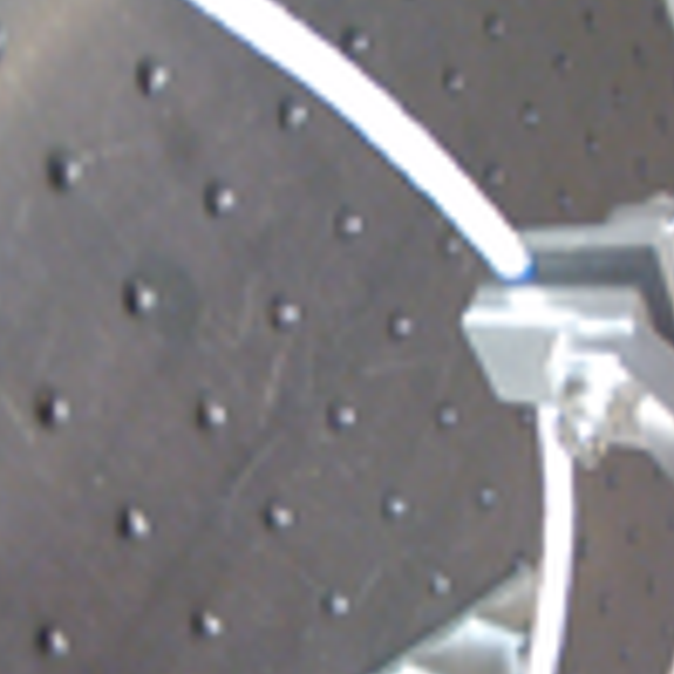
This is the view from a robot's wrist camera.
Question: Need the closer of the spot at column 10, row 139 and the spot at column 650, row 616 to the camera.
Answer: the spot at column 10, row 139

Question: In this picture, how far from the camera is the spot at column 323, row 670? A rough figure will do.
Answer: approx. 17 centimeters

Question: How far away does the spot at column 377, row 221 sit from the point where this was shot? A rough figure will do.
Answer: approx. 18 centimeters

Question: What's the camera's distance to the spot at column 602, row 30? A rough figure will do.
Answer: approx. 24 centimeters

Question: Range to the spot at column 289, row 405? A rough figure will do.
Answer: approx. 16 centimeters

